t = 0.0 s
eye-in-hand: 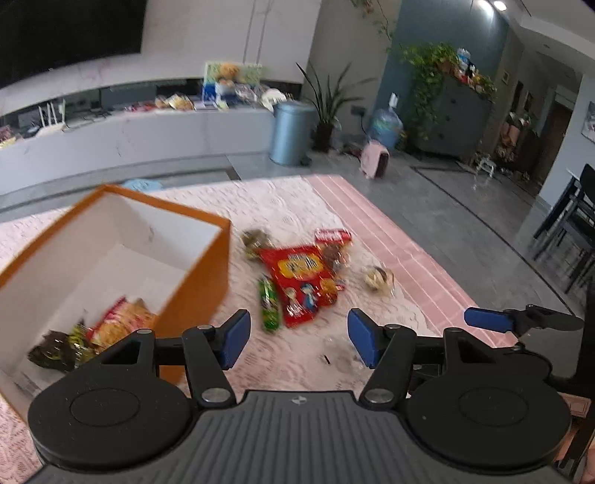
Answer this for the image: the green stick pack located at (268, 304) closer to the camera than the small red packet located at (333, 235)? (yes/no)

Yes

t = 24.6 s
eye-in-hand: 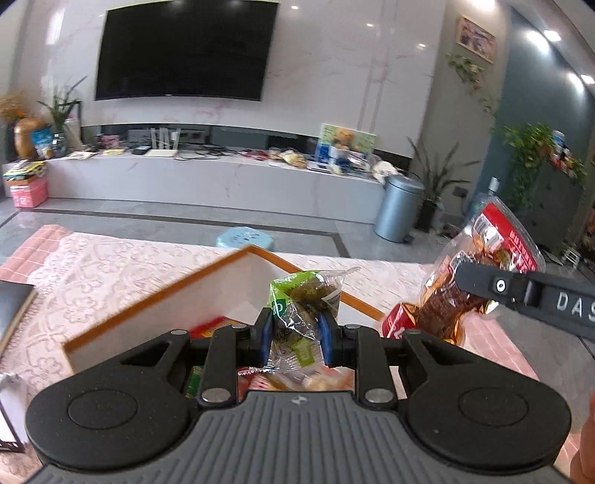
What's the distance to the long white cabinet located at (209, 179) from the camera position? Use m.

1.583

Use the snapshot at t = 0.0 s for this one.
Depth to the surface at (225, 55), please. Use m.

1.435

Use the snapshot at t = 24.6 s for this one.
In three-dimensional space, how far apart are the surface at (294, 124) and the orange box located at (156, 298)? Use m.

1.690

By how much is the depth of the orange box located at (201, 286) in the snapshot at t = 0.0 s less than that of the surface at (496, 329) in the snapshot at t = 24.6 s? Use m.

0.218

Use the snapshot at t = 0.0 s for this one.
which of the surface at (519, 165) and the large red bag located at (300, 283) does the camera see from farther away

surface at (519, 165)

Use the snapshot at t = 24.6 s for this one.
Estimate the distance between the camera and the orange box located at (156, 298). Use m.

0.273

